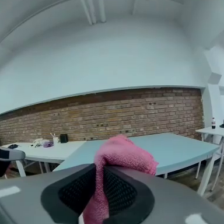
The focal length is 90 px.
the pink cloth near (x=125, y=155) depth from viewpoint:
9.3 cm
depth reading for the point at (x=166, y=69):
112.7 cm
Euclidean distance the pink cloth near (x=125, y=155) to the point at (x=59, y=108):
141.9 cm
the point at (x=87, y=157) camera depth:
57.8 cm
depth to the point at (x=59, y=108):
123.5 cm
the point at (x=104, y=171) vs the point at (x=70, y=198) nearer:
the point at (x=70, y=198)
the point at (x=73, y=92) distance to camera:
111.6 cm
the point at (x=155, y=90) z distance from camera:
123.2 cm
